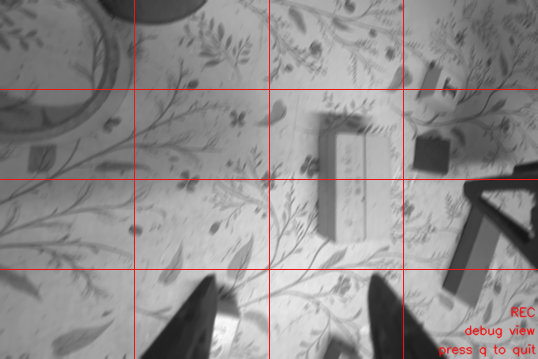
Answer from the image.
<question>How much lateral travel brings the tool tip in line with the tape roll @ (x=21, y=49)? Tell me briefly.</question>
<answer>16.0 cm left, more or less.</answer>
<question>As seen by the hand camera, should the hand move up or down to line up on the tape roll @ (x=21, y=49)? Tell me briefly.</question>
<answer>Move up in the image.</answer>
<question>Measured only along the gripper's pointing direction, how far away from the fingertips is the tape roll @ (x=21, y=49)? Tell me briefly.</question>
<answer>About 10.3 cm along the axis.</answer>
